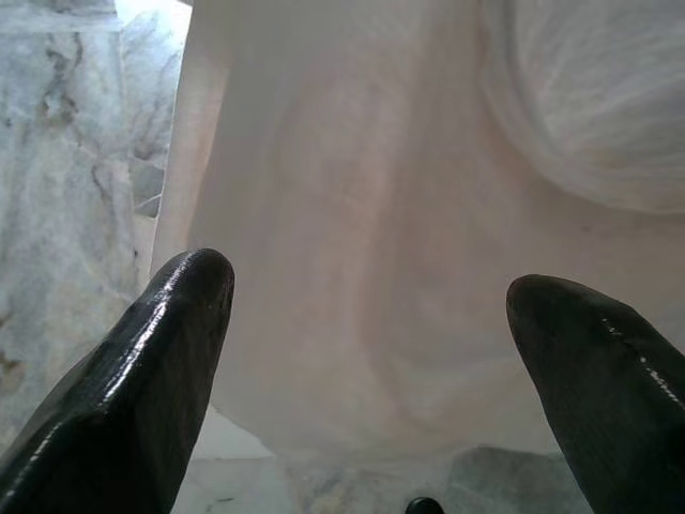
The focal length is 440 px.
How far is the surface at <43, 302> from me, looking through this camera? 27.2 inches
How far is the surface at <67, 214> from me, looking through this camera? 29.9 inches
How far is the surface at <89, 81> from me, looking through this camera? 34.9 inches
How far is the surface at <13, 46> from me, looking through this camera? 34.8 inches
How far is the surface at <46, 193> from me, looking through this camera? 30.2 inches
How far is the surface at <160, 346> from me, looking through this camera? 2.5 inches
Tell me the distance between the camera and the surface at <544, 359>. 3.4 inches
